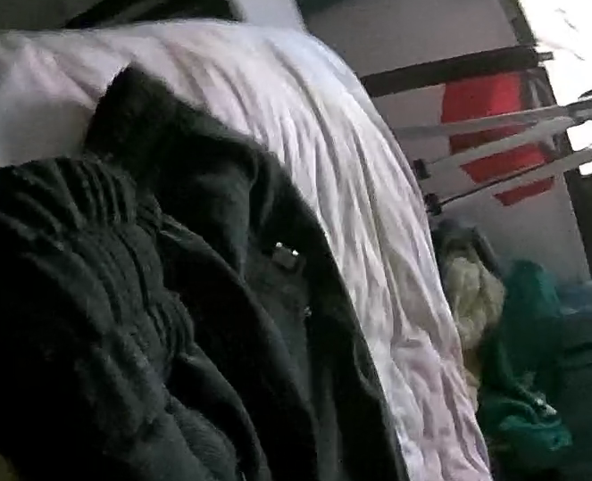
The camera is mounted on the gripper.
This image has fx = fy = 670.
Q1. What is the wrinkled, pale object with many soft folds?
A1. A cloth, possibly a bed sheet

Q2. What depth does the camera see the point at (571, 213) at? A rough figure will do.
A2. 2.0m or so.

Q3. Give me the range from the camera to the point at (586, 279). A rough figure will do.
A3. About 2.0m.

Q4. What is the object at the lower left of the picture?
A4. A dark garment

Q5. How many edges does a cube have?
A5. Twelve

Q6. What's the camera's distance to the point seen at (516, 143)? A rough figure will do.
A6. Roughly 1.5m from the viewpoint.

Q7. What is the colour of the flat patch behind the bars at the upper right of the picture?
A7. Red

